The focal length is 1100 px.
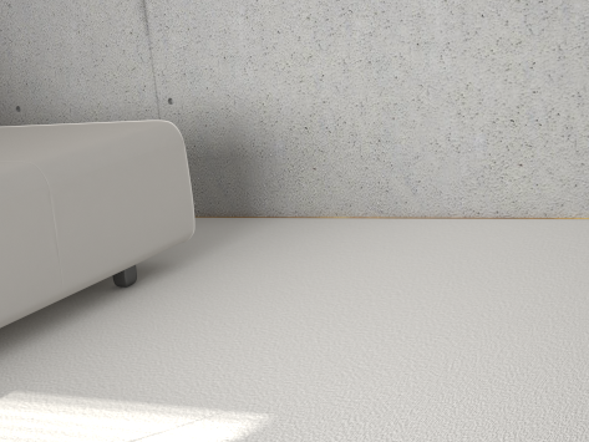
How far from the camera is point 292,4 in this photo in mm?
4304

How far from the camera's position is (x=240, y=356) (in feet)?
9.98

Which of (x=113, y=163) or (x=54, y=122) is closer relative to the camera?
(x=113, y=163)

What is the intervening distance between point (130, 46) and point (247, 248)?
1.16m

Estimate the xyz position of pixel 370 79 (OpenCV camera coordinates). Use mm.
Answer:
(290, -543, 4213)

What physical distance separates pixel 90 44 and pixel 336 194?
1327 mm

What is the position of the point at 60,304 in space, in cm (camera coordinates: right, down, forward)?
(-76, 26, 378)

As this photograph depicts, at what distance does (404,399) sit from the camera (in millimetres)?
2602

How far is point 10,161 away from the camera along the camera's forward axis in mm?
3459

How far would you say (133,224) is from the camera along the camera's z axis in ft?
12.2

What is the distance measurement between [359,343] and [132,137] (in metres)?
1.21

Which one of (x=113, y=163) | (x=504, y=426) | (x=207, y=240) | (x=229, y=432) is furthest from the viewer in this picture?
(x=207, y=240)

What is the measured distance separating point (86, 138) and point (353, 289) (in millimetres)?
1031

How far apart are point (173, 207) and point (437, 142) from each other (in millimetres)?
1009

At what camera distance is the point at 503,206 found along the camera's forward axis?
4.07 metres

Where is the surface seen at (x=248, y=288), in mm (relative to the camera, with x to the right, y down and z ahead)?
(-144, 211, 3653)

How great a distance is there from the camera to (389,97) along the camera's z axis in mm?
4193

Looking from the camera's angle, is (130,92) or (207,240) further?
(130,92)

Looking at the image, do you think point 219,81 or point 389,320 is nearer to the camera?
point 389,320

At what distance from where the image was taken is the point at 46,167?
11.2ft

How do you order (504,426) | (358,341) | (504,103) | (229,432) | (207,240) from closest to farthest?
(504,426) → (229,432) → (358,341) → (504,103) → (207,240)

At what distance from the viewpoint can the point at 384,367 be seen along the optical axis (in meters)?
2.81

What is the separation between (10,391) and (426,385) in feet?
3.64
